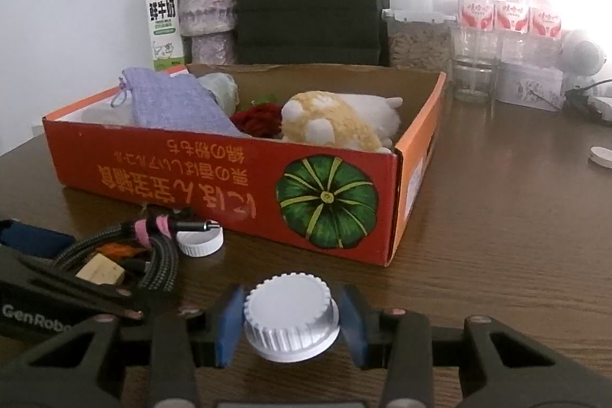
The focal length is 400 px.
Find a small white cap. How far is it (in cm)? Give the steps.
Location: (198, 244)
Edges: (179, 245), (223, 240)
Apparent size = √((223 − 179)² + (245 − 240)²) = 44 px
True size ≈ 2.9 cm
Depth = focal length × true size ÷ apparent size = 400 × 2.9 ÷ 44 = 26.4 cm
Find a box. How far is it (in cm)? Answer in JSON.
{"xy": [233, 182], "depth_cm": 24.1}
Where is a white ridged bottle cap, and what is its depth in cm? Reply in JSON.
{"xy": [292, 311], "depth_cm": 13.5}
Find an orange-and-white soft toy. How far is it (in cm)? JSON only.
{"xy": [354, 122], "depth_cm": 29.7}
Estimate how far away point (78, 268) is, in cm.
22.6
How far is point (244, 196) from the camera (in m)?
0.244
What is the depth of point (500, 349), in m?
0.075
